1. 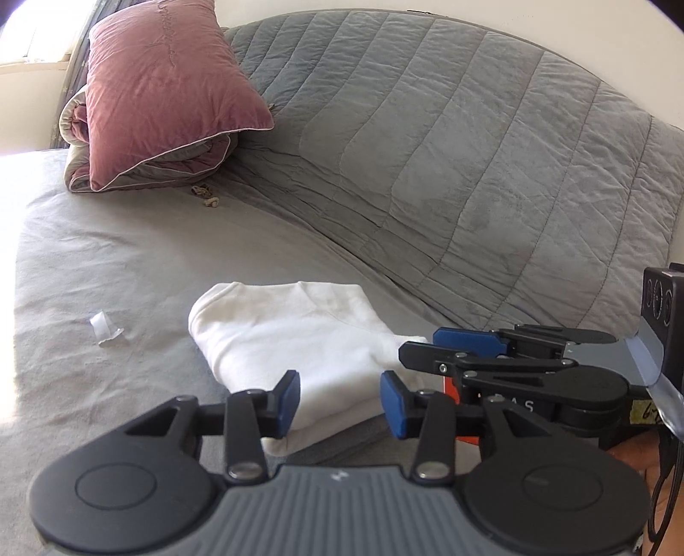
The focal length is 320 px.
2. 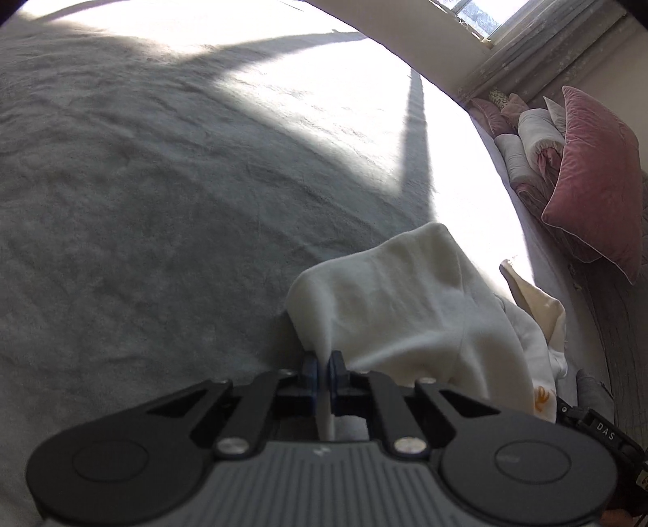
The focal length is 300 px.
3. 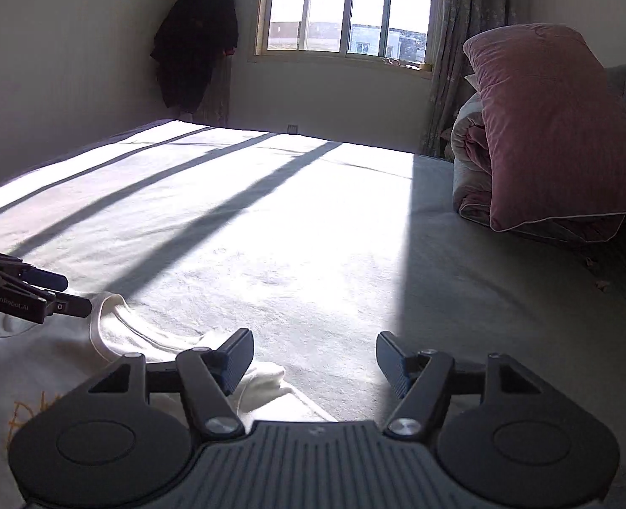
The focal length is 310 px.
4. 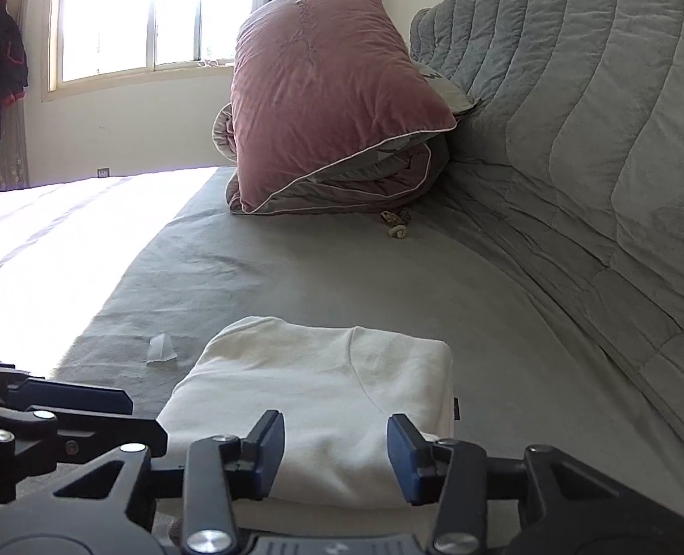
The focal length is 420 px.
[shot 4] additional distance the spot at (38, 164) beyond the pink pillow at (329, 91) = 152 centimetres.
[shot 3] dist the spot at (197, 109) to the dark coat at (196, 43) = 54 centimetres.
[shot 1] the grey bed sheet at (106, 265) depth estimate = 37 centimetres.
